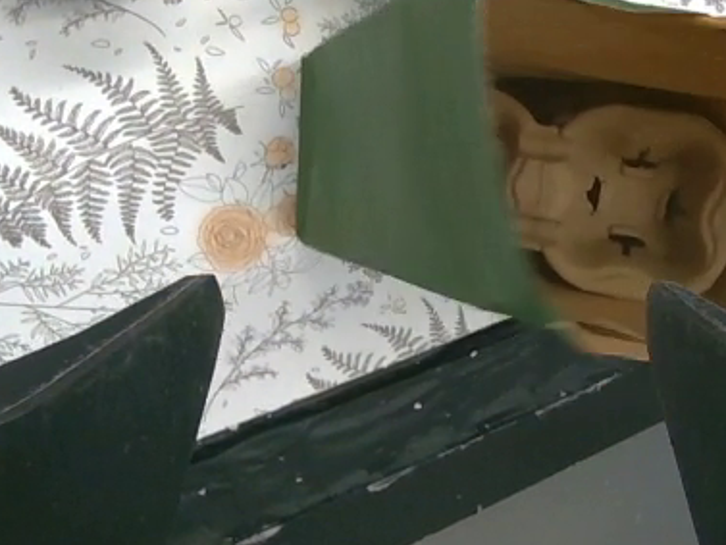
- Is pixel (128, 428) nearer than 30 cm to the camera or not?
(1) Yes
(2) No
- 1
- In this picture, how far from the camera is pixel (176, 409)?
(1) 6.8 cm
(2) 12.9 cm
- 2
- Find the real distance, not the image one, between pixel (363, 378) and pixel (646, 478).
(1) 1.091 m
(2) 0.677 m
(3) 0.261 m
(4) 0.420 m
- 3
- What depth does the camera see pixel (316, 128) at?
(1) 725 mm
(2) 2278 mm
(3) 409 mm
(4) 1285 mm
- 3
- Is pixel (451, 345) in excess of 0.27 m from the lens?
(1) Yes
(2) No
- 1
